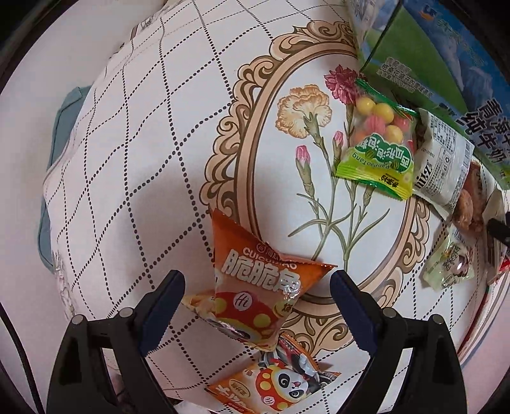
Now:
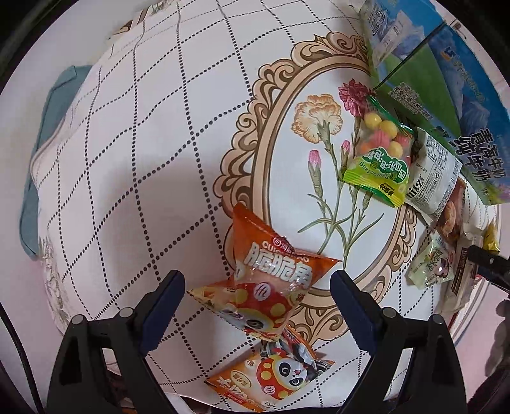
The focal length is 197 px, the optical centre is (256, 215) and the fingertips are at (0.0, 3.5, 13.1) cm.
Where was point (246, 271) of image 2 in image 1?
[225, 280]
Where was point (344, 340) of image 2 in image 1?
[350, 350]
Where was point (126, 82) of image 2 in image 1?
[118, 100]
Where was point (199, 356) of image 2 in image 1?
[197, 363]
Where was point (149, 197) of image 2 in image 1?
[141, 209]
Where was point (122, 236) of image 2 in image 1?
[120, 247]
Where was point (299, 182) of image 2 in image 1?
[287, 182]
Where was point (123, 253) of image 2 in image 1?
[121, 263]
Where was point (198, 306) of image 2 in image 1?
[191, 314]
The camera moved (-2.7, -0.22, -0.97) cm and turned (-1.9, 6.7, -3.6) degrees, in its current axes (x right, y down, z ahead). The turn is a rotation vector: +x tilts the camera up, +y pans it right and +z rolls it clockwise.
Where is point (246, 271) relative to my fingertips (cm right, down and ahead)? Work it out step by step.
Match in image 1: (225, 280)
Lens distortion: small
Without the rotation = (225, 280) rotated by (1.9, -6.7, 3.6) degrees = (197, 272)
Shift in x = 197 - 246 = -49 px
Pixels from centre = 197 - 256 = -59 px
Depth = (focal length * move right - pixels from centre * move ahead) / shift = (197 * (-2.7) - (-59) * (-0.97)) / (-49) = (-531.9 - 57.23) / (-49) = -589.13 / (-49) = 12.0 cm
Right of the camera = (x - centre x) * depth / focal length = (246 - 256) * 12.0 / 197 = -0.6 cm
Down from the camera = (y - centre y) * depth / focal length = (271 - 215) * 12.0 / 197 = 3.4 cm
Offset = (right, down, depth) - fingertips = (-0.6, 3.4, 12.0) - (0.0, 3.5, 13.1) = (-0.6, -0.1, -1.1) cm
If I closed now, would that point be between the fingertips? yes
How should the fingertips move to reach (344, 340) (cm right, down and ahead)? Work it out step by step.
Match in image 1: (350, 350)
Lens distortion: large, but it has little effect on this depth
Without the rotation = (350, 350) rotated by (1.9, -6.7, 3.6) degrees = (314, 340)
Shift in x = 314 - 344 = -30 px
Pixels from centre = 314 - 256 = 58 px
Depth = (focal length * move right - pixels from centre * move ahead) / shift = (197 * (-2.7) - 58 * (-0.97)) / (-30) = (-531.9 - (-56.26)) / (-30) = -475.64 / (-30) = 15.9 cm
Right of the camera ~ 9.1 cm
Down from the camera ~ 13.0 cm
Offset = (right, down, depth) - fingertips = (9.1, 13.0, 15.9) - (0.0, 3.5, 13.1) = (9.1, 9.5, 2.8) cm
If I closed now, would that point be between the fingertips? no
